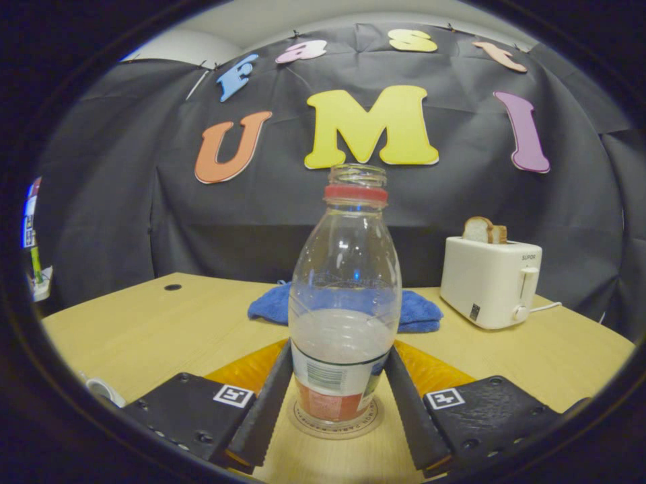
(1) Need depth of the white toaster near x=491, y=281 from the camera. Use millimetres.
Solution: ~252 millimetres
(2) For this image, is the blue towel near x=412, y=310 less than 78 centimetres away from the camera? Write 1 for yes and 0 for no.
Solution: 1
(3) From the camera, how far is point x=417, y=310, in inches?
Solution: ~13 inches
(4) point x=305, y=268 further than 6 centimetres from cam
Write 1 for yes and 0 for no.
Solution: 1
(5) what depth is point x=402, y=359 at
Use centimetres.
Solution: ~10 centimetres
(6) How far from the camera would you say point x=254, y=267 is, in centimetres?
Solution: ~63 centimetres
